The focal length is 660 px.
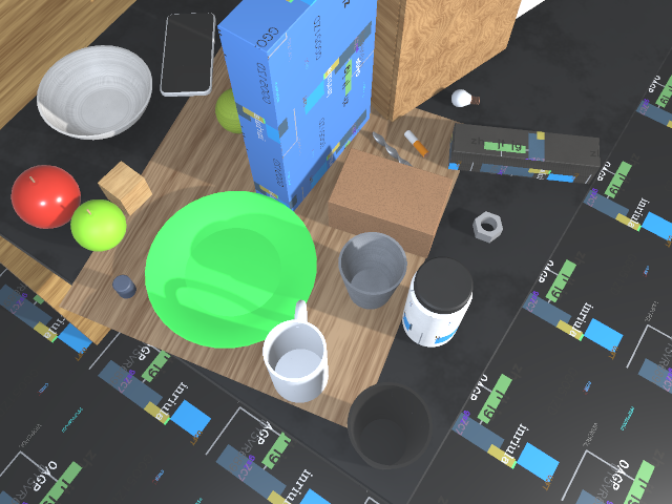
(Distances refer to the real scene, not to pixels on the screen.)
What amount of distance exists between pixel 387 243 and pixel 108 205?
1.132 ft

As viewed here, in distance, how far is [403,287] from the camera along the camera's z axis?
32.02 inches

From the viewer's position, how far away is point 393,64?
2.673ft

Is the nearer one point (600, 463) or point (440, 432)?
point (440, 432)

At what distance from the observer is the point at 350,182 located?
799 millimetres

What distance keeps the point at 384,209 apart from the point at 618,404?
1.106m

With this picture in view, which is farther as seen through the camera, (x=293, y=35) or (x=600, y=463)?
(x=600, y=463)

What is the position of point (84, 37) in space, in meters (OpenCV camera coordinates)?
(-0.415, -0.354, 1.084)

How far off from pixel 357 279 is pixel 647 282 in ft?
3.957

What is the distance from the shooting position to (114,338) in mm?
1670

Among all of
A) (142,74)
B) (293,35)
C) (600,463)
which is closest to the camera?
(293,35)

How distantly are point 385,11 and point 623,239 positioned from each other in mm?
1273

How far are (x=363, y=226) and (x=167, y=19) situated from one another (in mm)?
464

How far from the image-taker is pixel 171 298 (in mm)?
796

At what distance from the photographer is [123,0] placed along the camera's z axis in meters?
1.117

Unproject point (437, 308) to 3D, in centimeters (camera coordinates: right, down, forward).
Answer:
(10.3, 5.7, 66.8)

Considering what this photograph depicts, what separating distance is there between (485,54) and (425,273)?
419mm

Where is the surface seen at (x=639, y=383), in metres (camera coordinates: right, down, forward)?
(0.746, 0.323, 1.612)

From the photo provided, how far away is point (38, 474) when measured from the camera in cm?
153.3

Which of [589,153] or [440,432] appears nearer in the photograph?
[440,432]

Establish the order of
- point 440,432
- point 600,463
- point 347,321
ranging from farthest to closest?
point 600,463 > point 347,321 > point 440,432

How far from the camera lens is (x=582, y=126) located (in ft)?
2.993

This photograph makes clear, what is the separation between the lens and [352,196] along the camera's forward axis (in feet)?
2.594
